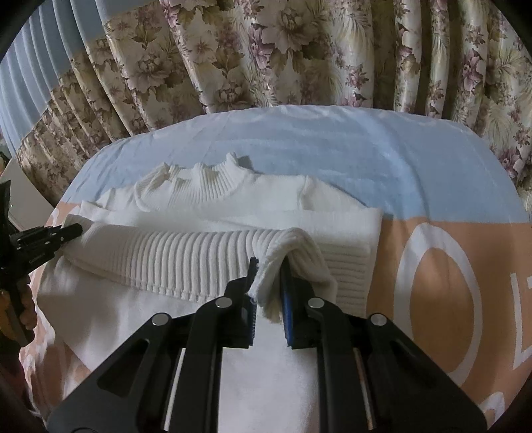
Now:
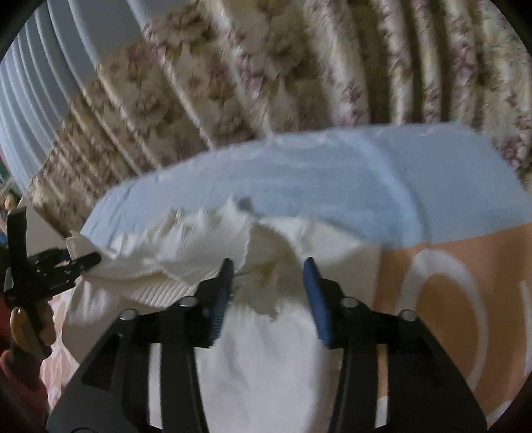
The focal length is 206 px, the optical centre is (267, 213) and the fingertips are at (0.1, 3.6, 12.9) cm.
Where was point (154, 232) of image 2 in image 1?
[144, 185]
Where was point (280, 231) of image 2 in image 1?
[280, 189]
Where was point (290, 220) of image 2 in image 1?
[292, 178]
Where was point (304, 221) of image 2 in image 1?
[306, 180]
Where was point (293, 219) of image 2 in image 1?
[294, 177]
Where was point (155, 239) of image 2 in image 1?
[144, 193]
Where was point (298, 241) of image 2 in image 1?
[299, 198]
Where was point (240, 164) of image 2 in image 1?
[240, 127]
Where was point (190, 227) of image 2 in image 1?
[183, 181]
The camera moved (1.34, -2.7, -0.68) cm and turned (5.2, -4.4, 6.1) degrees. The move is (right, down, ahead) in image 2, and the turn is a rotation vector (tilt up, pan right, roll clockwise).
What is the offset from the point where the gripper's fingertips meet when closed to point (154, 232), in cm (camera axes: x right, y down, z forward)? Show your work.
In image 1: (144, 185)
Lens distortion: too large to triangulate
Depth by eye ~ 29.0 cm
Right of the camera ~ -17.8 cm
Down from the camera ~ 3.0 cm
Offset = (right, down, depth) - fingertips = (-17.8, 3.0, 29.0) - (0.1, 3.6, 12.9) = (-17.9, -0.6, 16.1) cm
Between the fingers? no
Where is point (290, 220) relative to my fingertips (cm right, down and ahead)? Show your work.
In image 1: (292, 178)
Lens distortion: small
With the camera's turn undone = (292, 178) rotated by (-5.2, 4.4, -6.1) degrees = (305, 193)
Disparity in y = 193 - 220 = -27 px
Pixels from centre = 193 - 213 = -20 px
Depth = (focal length * move down - pixels from centre * move ahead) / disparity = (206 * (-2.7) - (-20) * (-0.68)) / (-27) = (-556.2 - 13.6) / (-27) = -569.8 / (-27) = 21.1 cm
Right of the camera = (x - centre x) * depth / focal length = (290 - 267) * 21.1 / 206 = 2.4 cm
Down from the camera = (y - centre y) * depth / focal length = (220 - 213) * 21.1 / 206 = 0.7 cm
Offset = (right, down, depth) - fingertips = (2.4, 0.7, 21.1) - (0.1, 3.6, 12.9) = (2.3, -2.9, 8.2) cm
Between the fingers? no
